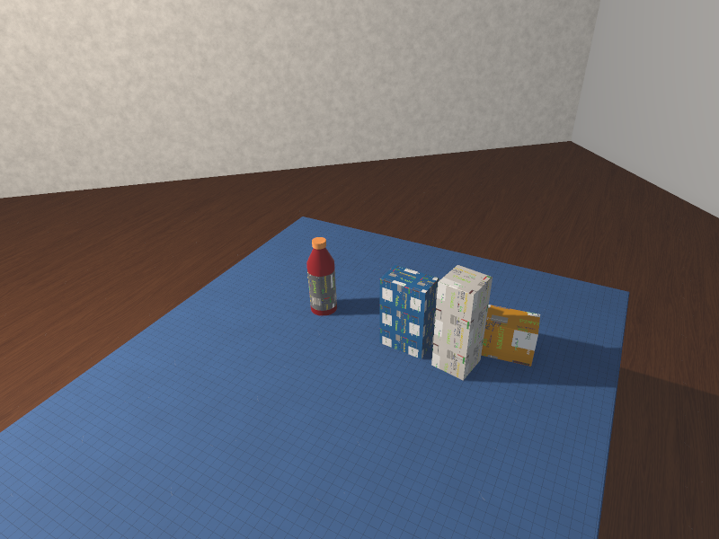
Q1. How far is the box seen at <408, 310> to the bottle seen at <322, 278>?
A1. Around 21.6 cm

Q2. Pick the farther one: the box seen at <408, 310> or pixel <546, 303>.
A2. Pixel <546, 303>

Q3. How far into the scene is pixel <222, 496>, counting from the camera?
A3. Around 73.4 cm

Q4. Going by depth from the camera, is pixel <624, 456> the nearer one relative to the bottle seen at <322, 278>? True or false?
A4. False

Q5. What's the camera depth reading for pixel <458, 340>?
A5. Around 88.4 cm

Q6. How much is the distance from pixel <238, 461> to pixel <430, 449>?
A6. Around 30.9 cm

